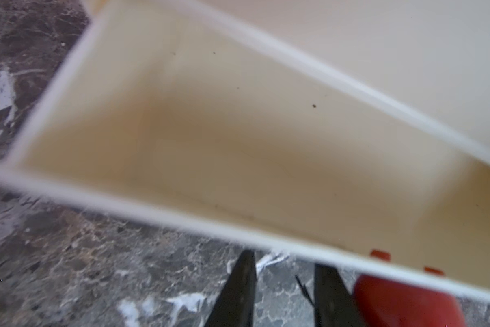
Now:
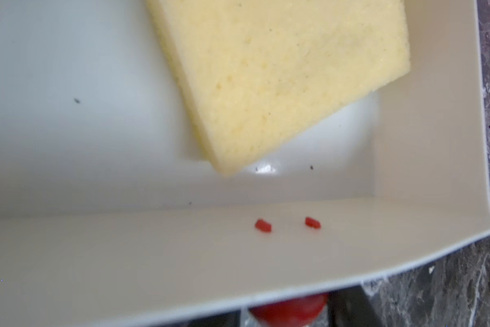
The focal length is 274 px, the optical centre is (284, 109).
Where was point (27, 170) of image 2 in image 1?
out of view
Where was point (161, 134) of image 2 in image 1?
out of view
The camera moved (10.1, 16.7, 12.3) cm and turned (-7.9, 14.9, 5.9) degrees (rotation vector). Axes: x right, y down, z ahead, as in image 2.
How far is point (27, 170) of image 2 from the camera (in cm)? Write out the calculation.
Same point in image 1: out of view, so can't triangulate
Estimated depth ≈ 8.2 cm
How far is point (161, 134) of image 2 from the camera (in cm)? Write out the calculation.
Same point in image 1: out of view, so can't triangulate
Estimated depth ≈ 10.3 cm
